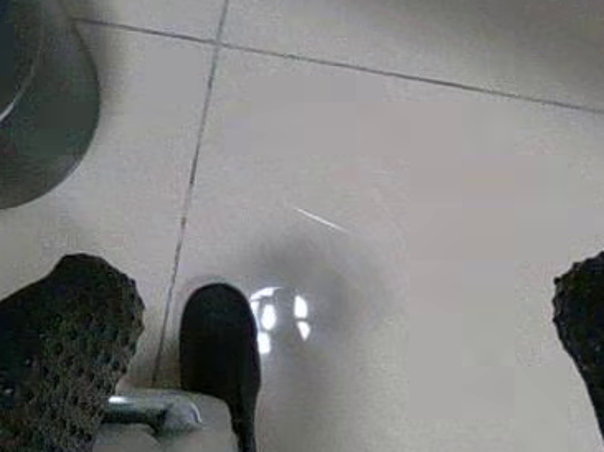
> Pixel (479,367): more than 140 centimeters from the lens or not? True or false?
false
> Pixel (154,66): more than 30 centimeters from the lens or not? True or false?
true
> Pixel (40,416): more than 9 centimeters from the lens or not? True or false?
false
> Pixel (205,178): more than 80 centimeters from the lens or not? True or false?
false
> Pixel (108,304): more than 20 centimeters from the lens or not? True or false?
false
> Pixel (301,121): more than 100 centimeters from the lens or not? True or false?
false
